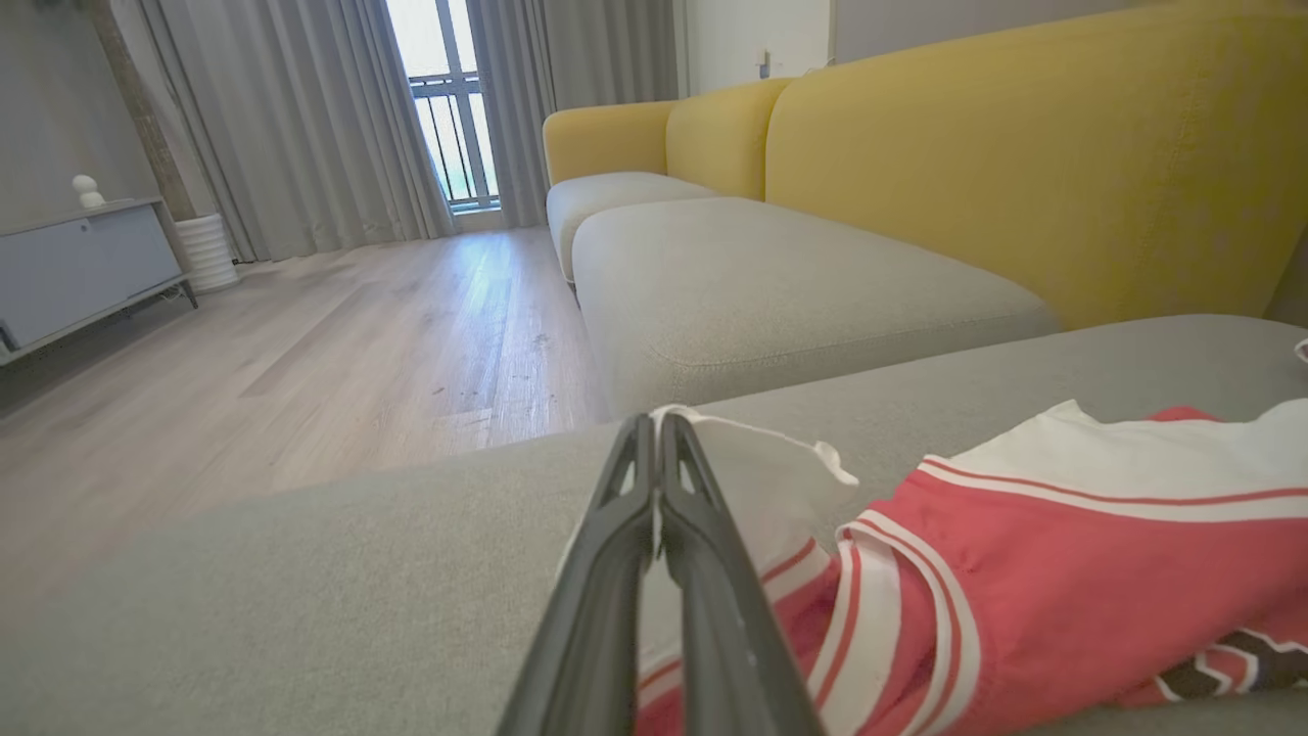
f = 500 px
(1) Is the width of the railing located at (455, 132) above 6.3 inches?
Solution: yes
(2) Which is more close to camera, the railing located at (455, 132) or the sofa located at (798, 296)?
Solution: sofa
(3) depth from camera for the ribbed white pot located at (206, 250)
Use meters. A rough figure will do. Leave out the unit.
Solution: 2.41
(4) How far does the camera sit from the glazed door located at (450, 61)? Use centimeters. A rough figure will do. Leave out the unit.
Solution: 306
